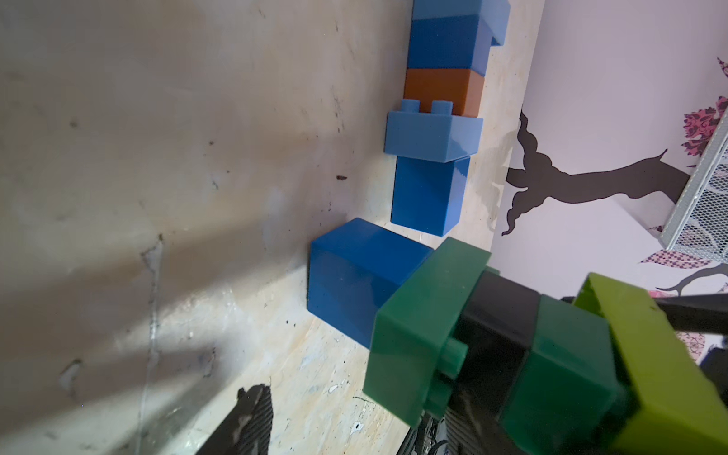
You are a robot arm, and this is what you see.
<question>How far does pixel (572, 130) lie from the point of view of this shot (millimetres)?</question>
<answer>569</answer>
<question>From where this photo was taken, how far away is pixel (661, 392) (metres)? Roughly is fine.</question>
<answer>0.08</answer>
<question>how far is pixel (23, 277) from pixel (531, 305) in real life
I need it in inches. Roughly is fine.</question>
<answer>5</answer>
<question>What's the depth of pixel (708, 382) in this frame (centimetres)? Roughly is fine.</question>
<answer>8</answer>
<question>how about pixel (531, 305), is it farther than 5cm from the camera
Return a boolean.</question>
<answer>True</answer>
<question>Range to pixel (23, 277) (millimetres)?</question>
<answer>50</answer>
